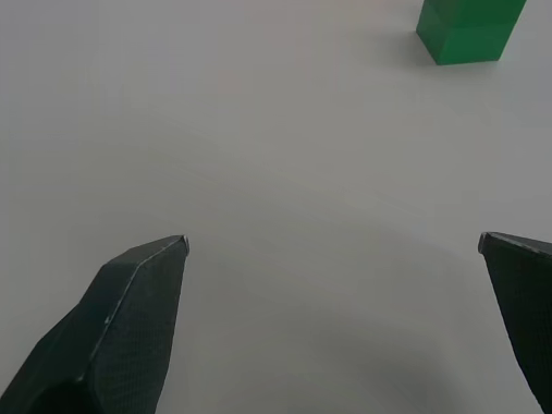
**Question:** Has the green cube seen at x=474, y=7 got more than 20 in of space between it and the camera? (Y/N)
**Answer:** N

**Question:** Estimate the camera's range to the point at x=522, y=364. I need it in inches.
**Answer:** It's roughly 3.2 in from the lens.

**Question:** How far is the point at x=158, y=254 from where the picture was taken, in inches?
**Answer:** 3.2 in from the camera.

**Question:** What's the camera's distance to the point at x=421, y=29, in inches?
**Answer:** Around 7.6 in.

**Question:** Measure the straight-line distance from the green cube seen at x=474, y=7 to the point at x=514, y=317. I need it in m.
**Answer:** My estimate is 0.131 m.

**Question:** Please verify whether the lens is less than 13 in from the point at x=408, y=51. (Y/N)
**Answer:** Y

